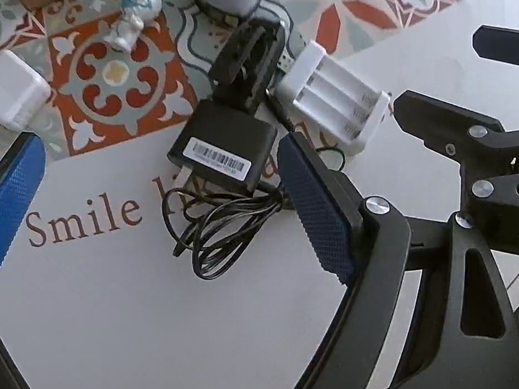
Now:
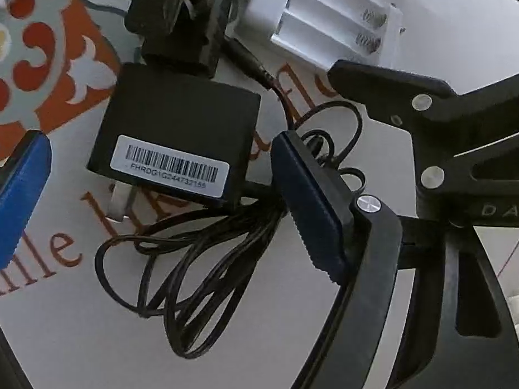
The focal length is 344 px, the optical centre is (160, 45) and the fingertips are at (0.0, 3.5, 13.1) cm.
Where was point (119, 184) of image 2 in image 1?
[183, 170]
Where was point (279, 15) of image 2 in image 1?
[300, 89]
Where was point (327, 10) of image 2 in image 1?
[335, 90]
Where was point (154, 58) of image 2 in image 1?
[218, 99]
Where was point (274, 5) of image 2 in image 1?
[297, 82]
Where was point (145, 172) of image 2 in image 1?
[202, 159]
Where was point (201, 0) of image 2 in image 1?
[251, 69]
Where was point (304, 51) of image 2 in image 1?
[314, 114]
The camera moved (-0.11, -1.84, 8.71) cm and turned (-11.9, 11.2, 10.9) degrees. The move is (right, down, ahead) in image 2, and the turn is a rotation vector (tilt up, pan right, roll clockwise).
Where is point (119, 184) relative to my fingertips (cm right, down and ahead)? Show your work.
Same point in image 1: (183, 170)
Lens distortion: small
With the camera's turn undone = (183, 170) rotated by (11.9, -11.2, -10.9) degrees = (132, 94)
Shift in y = 94 - 184 = -90 px
Pixels from centre = 94 - 45 = 49 px
Depth = (focal length * move down - pixels from centre * move ahead) / shift = (344 * (-1.84) - 49 * 8.71) / (-90) = (-632.96 - 426.79) / (-90) = -1059.75 / (-90) = 11.8 cm
Right of the camera ≈ -1.5 cm
Down from the camera ≈ 5.1 cm
From the fingertips = (right, down, depth) - fingertips = (-1.5, 5.1, 11.8) - (0.0, 3.5, 13.1) = (-1.5, 1.6, -1.3) cm
Between the fingers? maybe
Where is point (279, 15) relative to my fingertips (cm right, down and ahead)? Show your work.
Same point in image 1: (300, 89)
Lens distortion: too large to triangulate
Depth by eye ≈ 13.6 cm
Right of the camera ≈ 4.9 cm
Down from the camera ≈ -1.2 cm
From the fingertips = (right, down, depth) - fingertips = (4.9, -1.2, 13.6) - (0.0, 3.5, 13.1) = (4.9, -4.7, 0.5) cm
Between the fingers? no
